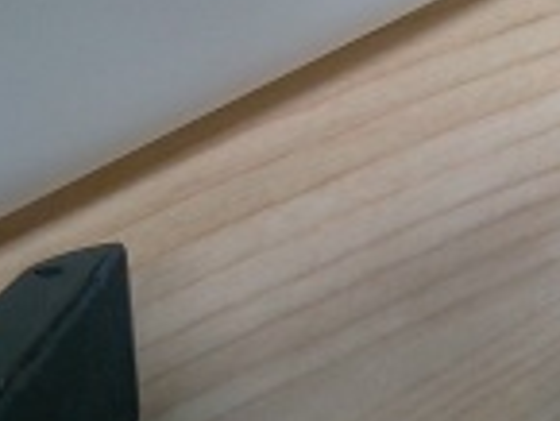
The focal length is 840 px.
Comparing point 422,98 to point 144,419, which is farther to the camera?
point 422,98

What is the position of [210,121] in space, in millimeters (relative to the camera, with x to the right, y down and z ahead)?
(-10, -13, 126)

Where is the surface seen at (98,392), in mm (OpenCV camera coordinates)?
(-18, 18, 82)

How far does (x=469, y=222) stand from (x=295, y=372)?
32 millimetres

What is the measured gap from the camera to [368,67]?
0.427 feet

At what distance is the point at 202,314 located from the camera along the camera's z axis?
0.358ft

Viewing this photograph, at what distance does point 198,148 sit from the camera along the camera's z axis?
0.124 metres

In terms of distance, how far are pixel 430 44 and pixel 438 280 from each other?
42mm

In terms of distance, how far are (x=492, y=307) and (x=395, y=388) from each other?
1.7cm

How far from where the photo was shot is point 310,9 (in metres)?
0.113

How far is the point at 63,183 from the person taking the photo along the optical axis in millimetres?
110

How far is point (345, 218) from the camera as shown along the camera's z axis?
116 millimetres

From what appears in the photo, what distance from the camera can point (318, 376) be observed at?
104 mm

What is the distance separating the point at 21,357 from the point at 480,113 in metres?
0.080

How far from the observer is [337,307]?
0.109 metres

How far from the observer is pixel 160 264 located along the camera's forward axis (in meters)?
0.114

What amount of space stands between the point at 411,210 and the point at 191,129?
0.035m

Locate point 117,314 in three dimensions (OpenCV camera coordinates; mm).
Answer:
(-17, 11, 88)

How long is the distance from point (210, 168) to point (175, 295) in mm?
21
